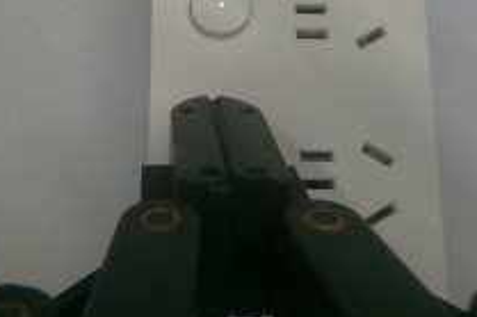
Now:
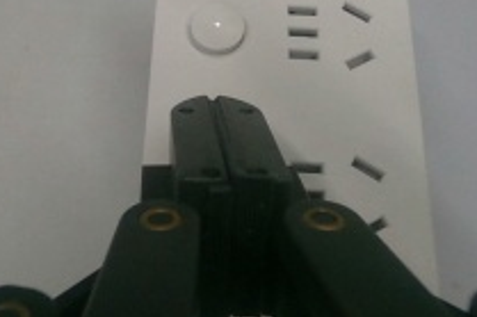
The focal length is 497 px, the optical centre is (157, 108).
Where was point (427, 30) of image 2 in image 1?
out of view
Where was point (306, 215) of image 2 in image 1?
on the gripper
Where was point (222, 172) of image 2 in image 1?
on the gripper
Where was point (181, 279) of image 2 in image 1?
on the gripper
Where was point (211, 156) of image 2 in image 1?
on the gripper
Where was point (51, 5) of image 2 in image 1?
out of view
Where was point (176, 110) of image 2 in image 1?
on the gripper
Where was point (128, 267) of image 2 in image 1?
on the gripper
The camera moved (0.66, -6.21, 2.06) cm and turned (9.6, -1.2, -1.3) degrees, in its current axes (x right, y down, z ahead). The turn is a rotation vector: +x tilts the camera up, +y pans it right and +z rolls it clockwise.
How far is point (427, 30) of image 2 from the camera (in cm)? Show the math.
Same point in image 1: out of view, so can't triangulate
Depth by eye ≈ 16.5 cm
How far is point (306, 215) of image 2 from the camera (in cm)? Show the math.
Same point in image 1: it moves with the camera, so can't triangulate
Depth by eye ≈ 7.0 cm
